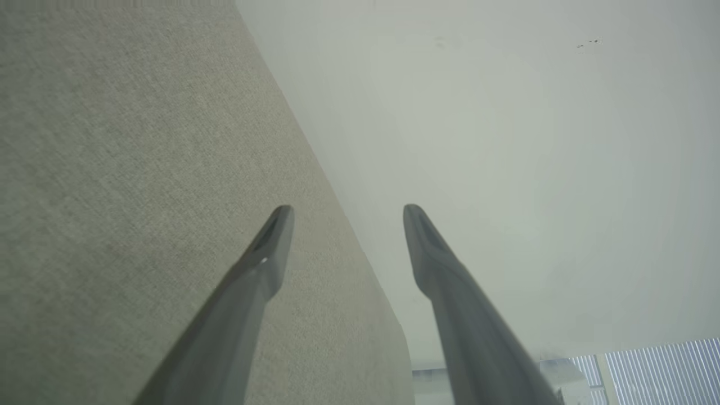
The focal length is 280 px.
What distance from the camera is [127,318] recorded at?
137mm

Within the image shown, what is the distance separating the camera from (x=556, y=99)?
558 mm

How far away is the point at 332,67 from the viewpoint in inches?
21.91

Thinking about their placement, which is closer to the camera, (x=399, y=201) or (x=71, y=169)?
(x=71, y=169)

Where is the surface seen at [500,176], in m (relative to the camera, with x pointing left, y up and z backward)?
(-0.345, 0.042, -0.667)

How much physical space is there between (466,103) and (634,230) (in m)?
0.62

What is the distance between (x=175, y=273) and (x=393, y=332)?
517mm

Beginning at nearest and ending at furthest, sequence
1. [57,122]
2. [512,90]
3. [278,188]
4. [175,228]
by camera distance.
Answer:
1. [57,122]
2. [175,228]
3. [278,188]
4. [512,90]

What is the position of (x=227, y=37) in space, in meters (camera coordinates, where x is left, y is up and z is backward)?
(0.140, 0.167, -0.288)

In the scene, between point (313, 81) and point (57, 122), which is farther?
point (313, 81)

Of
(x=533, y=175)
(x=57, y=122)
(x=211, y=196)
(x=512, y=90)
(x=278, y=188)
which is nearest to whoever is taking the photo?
(x=57, y=122)

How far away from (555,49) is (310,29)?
0.47 metres

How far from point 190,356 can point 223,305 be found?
0.042 feet

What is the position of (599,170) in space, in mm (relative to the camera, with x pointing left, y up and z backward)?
(-571, 56, -634)

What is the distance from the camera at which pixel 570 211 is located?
2.315 feet

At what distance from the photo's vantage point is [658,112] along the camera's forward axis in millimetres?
549

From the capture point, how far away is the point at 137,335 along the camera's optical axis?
140mm

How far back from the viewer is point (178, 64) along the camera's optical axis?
20.7 centimetres

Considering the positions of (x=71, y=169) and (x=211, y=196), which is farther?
(x=211, y=196)

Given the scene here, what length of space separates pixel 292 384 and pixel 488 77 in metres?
0.60

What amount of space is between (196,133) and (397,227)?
0.63 meters

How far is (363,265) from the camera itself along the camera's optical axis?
19.76 inches

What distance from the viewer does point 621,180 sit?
2.105ft
